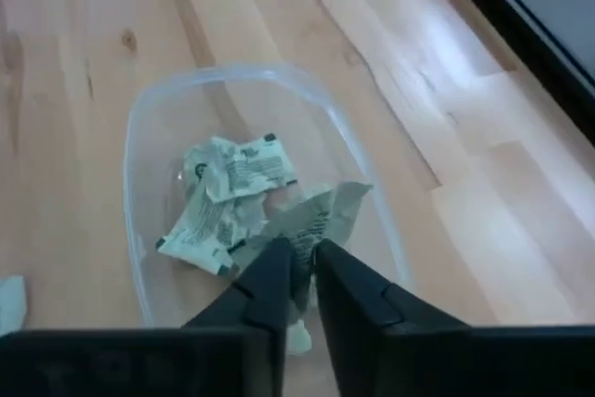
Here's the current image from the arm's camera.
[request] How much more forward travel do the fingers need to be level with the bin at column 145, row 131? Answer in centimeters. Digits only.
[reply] 10.3
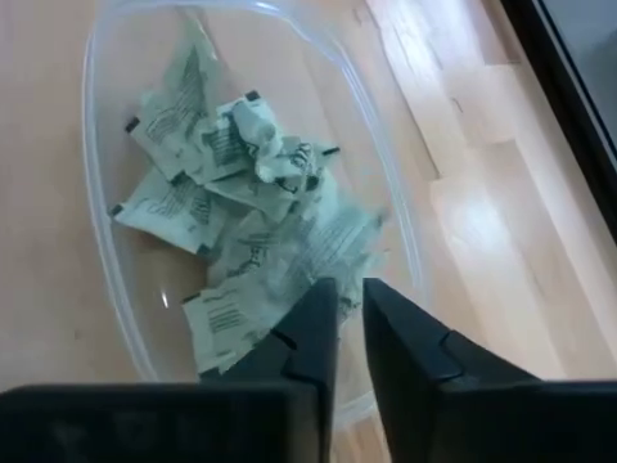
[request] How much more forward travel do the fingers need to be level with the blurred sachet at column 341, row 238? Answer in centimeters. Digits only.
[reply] 3.5
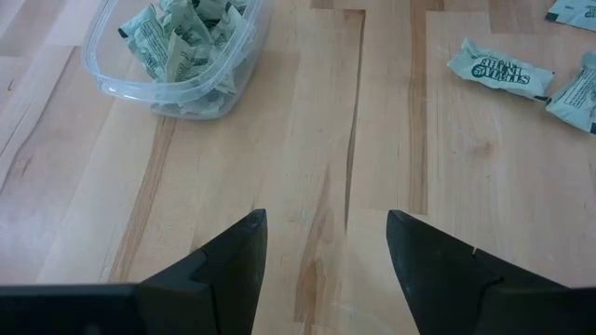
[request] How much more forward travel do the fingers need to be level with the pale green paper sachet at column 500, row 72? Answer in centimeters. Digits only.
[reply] 10.2
